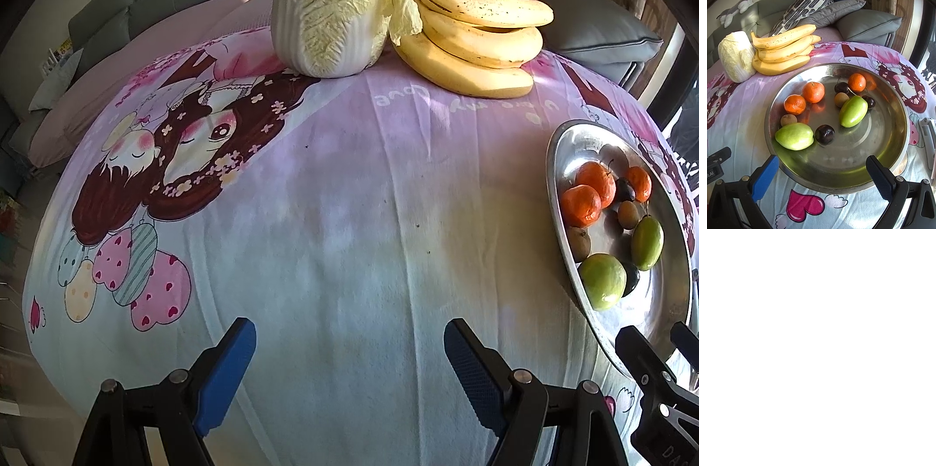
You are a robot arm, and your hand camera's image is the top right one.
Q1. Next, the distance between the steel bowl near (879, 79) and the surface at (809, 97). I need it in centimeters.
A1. 14.3

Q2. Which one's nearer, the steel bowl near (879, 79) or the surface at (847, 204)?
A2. surface at (847, 204)

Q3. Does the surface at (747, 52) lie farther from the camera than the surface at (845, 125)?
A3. yep

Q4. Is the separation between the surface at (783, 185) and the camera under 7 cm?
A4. nope

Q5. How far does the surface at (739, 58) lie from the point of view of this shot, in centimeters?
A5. 19.7

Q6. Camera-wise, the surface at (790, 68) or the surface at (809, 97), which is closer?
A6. surface at (809, 97)

